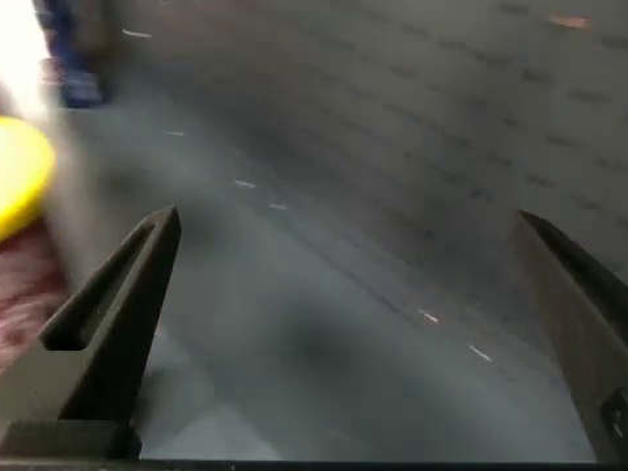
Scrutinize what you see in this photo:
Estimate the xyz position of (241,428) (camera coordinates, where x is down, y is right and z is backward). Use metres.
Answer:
(0.137, -0.052, -0.303)

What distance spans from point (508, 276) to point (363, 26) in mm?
208

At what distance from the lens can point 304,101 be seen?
37.6 centimetres

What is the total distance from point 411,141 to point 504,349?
6.83 inches

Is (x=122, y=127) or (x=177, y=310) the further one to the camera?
(x=122, y=127)

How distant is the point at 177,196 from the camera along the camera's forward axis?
47.2cm

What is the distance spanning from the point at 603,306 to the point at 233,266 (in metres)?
0.354

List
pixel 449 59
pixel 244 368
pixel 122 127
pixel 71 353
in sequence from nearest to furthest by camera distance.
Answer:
pixel 71 353
pixel 449 59
pixel 244 368
pixel 122 127

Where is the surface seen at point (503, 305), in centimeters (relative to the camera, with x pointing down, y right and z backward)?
(5.2, 14.0, -31.6)

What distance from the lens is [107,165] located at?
504mm

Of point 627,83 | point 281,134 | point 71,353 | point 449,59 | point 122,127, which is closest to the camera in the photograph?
point 71,353

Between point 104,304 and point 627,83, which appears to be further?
point 627,83

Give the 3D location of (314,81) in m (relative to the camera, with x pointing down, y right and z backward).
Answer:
(-0.129, 0.000, -0.359)

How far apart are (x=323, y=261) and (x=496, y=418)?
197 millimetres

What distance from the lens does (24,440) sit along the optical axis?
60 millimetres

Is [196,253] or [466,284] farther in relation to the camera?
[196,253]

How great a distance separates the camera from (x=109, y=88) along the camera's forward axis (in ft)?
1.906

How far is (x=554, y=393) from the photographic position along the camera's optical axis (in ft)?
1.017

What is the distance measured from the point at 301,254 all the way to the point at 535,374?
0.225m

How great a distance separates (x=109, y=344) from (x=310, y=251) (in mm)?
346

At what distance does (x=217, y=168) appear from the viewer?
47.3cm

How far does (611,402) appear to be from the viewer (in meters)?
0.079

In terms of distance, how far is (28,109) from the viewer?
575mm
